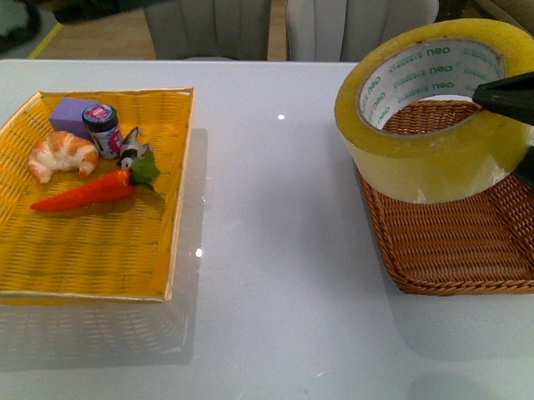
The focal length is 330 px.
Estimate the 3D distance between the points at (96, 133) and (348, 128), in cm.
45.2
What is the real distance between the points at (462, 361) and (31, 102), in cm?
76.3
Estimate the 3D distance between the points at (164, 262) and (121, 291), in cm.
7.7
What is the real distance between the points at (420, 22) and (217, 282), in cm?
35.5
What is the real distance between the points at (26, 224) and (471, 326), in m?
0.630
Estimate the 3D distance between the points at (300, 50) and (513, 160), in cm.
101.1
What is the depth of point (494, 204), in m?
0.496
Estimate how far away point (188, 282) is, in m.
0.433
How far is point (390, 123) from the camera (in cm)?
58.4
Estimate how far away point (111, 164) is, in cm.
52.6
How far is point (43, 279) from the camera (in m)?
0.429
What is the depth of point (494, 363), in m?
0.365
